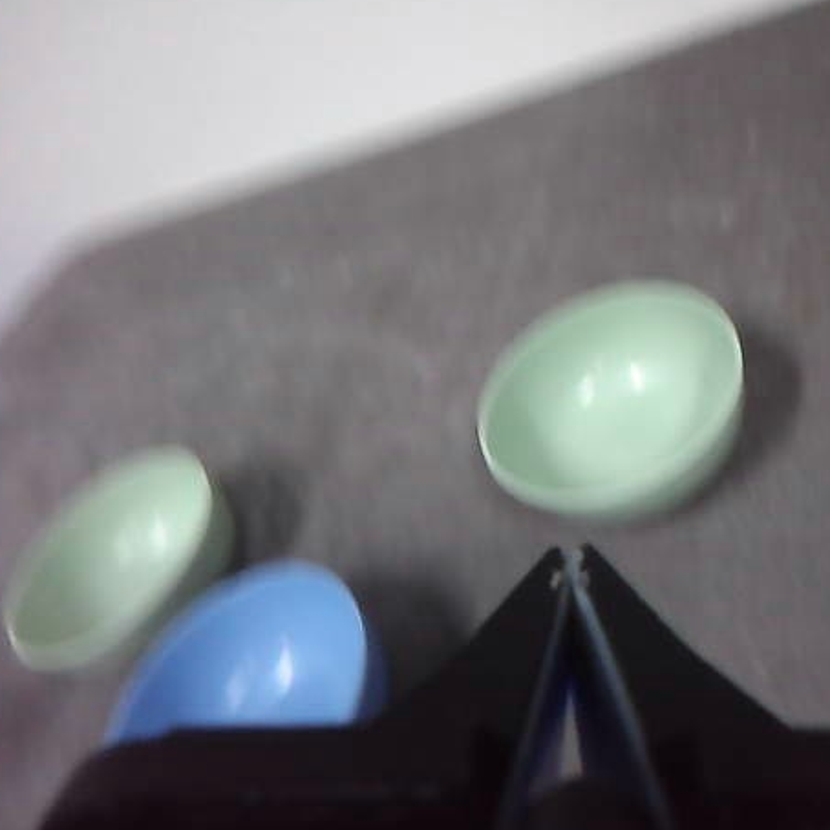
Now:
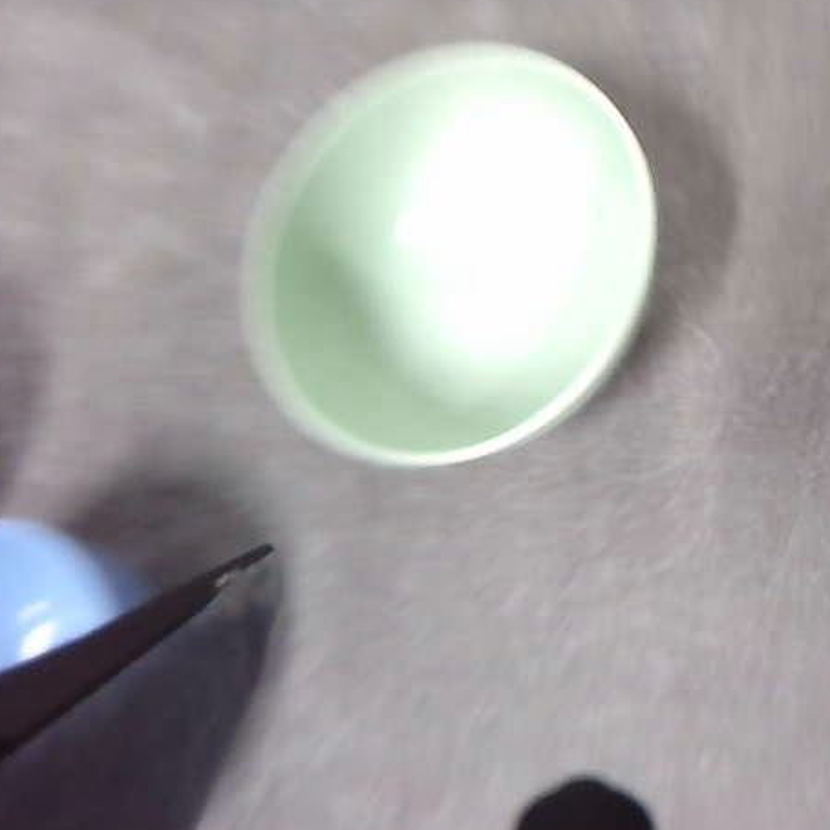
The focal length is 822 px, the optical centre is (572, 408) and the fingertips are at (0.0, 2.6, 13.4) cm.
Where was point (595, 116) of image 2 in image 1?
[709, 322]
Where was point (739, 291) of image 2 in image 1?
[806, 431]
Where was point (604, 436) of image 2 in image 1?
[712, 522]
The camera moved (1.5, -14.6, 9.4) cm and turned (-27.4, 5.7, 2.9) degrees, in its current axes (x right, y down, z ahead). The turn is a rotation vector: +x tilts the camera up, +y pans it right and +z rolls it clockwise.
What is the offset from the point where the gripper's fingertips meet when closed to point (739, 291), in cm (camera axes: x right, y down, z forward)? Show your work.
In image 1: (806, 431)
Lens distortion: small
With the camera's turn undone = (806, 431) rotated by (27.4, -5.7, -2.9) degrees = (730, 4)
Parallax in y = 4 − 291 = -287 px
Pixels from centre = 4 − 408 = -404 px
Depth = (focal length × move down − pixels from centre × move ahead) ÷ parallax = (822 × (-14.6) − (-404) × 9.4) ÷ (-287) = (-12001.2 − (-3797.6)) ÷ (-287) = -8203.6 ÷ (-287) = 28.6 cm
Right of the camera = (x − centre x) × depth ÷ focal length = (739 − 572) × 28.6 ÷ 822 = 5.8 cm
Down from the camera = (y − centre y) × depth ÷ focal length = (291 − 408) × 28.6 ÷ 822 = -4.1 cm
Offset = (right, down, depth) − fingertips = (5.8, -4.1, 28.6) − (0.0, 2.6, 13.4) = (5.8, -6.7, 15.2) cm
Between the fingers? no
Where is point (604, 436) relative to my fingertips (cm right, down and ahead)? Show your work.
In image 1: (712, 522)
Lens distortion: small
With the camera's turn undone = (712, 522) rotated by (27.4, -5.7, -2.9) degrees = (628, 112)
Parallax in y = 112 − 436 = -324 px
Pixels from centre = 112 − 408 = -296 px
Depth = (focal length × move down − pixels from centre × move ahead) ÷ parallax = (822 × (-14.6) − (-296) × 9.4) ÷ (-324) = (-12001.2 − (-2782.4)) ÷ (-324) = -9218.8 ÷ (-324) = 28.5 cm
Right of the camera = (x − centre x) × depth ÷ focal length = (604 − 572) × 28.5 ÷ 822 = 1.1 cm
Down from the camera = (y − centre y) × depth ÷ focal length = (436 − 408) × 28.5 ÷ 822 = 1.0 cm
Offset = (right, down, depth) − fingertips = (1.1, 1.0, 28.5) − (0.0, 2.6, 13.4) = (1.1, -1.6, 15.1) cm
Between the fingers? no
